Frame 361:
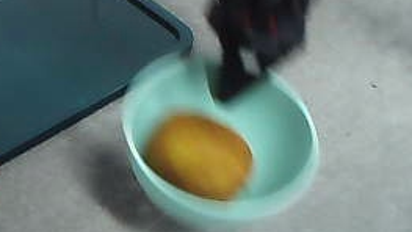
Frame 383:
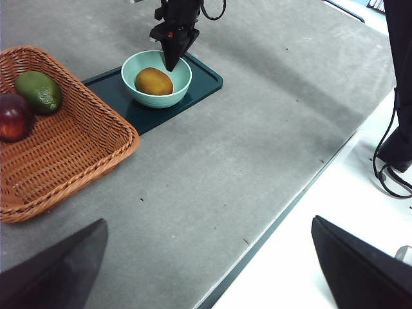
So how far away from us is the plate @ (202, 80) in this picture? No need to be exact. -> I'd say 607 millimeters.
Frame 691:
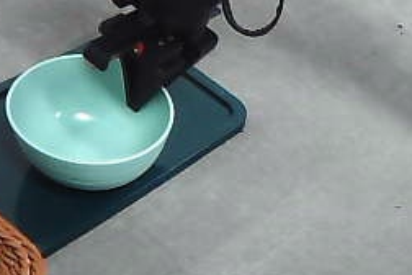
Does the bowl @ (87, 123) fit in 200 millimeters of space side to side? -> Yes.
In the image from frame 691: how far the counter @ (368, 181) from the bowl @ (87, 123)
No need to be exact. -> 238 millimeters or so.
